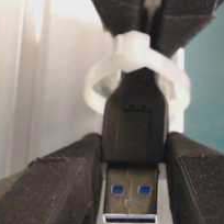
Question: Of the spot at (159, 155) and the spot at (45, 80), which sits deeper in the scene? Reply in plain English.
Answer: Of the spot at (159, 155) and the spot at (45, 80), the more remote from the camera is the spot at (45, 80).

Question: Depth of the silver rail located at (33, 89) from the viewer? No need to be exact. Reply in plain English.
Answer: Relative to the camera, the silver rail located at (33, 89) sits at a depth of 22 cm.

Question: For the log: distance between the silver rail located at (33, 89) and the spot at (7, 14)? No need to be exact. Reply in plain English.
Answer: As the crow flies, the silver rail located at (33, 89) to the spot at (7, 14) is 3 cm.

Question: Is the spot at (171, 17) at a shallower depth than the spot at (7, 14)?
Answer: Yes

